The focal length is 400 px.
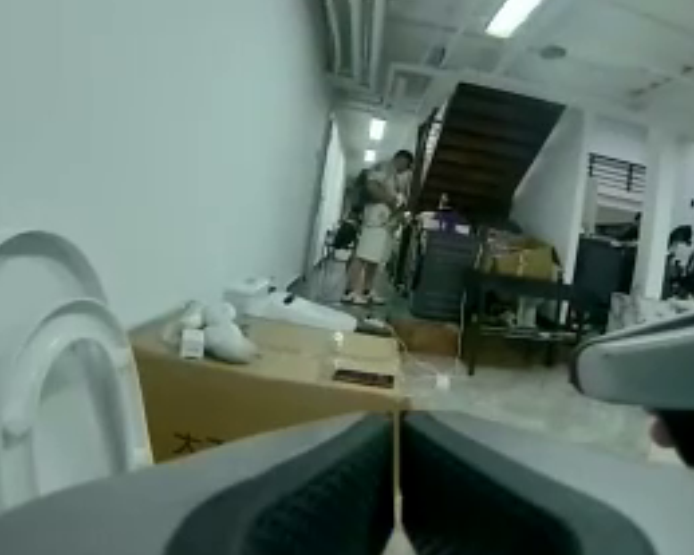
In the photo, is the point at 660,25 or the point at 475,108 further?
the point at 475,108

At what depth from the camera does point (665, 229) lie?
11.117 ft

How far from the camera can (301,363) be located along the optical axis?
1.174 meters

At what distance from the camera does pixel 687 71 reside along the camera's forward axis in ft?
8.399

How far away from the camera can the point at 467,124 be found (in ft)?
13.833

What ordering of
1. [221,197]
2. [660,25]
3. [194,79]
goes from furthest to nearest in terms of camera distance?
[660,25], [221,197], [194,79]

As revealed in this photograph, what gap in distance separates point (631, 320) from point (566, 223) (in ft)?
3.768

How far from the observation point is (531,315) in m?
3.632

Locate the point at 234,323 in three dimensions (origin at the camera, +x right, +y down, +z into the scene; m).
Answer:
(-0.353, 0.147, 1.272)

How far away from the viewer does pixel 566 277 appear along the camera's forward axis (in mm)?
3632

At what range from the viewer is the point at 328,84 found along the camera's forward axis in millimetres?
3786

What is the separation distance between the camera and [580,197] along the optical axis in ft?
11.814

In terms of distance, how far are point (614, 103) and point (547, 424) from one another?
328.4cm

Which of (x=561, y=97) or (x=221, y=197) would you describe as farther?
(x=561, y=97)

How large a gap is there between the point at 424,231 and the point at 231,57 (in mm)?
2754

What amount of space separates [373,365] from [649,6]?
3.001 meters

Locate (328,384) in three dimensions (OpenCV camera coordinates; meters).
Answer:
(-0.049, 0.275, 1.037)

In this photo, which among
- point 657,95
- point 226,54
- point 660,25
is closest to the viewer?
point 226,54

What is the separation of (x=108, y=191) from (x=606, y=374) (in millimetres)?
1063

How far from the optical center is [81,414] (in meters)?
0.610

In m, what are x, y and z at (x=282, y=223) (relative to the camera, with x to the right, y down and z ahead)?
(-0.508, -0.412, 3.143)

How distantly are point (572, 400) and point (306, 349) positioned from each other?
8.160 ft

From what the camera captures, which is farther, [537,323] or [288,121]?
[537,323]
